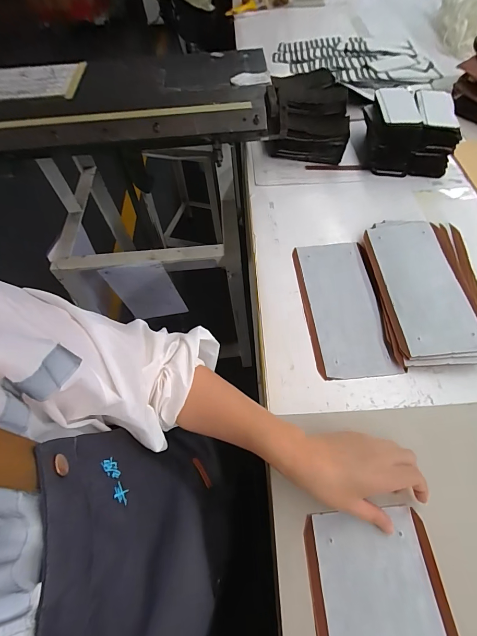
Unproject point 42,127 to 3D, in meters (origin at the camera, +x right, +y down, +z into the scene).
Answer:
(-0.343, -0.336, 0.585)

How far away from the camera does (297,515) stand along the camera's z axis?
34.4cm

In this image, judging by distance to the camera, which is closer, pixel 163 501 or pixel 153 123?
pixel 163 501

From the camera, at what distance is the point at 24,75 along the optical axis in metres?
0.703

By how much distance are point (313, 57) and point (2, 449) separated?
3.947ft

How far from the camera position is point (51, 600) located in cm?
18.8

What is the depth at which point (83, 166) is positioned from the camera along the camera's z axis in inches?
35.85

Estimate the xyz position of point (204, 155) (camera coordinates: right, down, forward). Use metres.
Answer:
(-0.105, -0.518, 1.033)

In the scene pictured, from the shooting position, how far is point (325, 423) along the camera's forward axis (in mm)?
399

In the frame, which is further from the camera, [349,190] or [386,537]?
[349,190]

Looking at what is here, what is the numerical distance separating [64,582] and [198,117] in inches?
25.81

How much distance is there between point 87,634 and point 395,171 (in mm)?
799

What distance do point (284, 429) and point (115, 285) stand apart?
1.920ft

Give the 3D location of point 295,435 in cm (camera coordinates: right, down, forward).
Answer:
(6.2, 12.6, 33.9)

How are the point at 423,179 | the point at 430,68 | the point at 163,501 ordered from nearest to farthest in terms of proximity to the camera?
1. the point at 163,501
2. the point at 423,179
3. the point at 430,68

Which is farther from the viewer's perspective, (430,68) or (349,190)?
(430,68)

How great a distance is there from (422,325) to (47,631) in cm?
48.2

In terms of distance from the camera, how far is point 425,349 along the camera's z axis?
1.394 feet

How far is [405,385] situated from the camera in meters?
0.420

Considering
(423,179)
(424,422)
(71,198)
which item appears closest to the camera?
(424,422)

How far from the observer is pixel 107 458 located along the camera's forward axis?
0.268 metres

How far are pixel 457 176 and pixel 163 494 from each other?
77.0 cm

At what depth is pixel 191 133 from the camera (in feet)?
1.928
